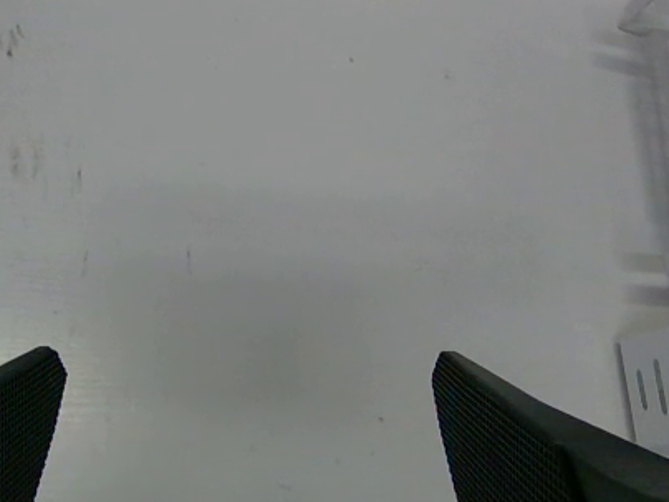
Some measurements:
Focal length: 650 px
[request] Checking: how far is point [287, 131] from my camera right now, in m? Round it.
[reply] about 0.46 metres
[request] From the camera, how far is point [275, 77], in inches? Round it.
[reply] about 19 inches
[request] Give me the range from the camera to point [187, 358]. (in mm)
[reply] about 390 millimetres
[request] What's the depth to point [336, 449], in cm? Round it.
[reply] about 41 centimetres
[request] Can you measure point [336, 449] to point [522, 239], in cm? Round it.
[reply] about 22 centimetres
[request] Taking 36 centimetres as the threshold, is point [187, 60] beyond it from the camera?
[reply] yes
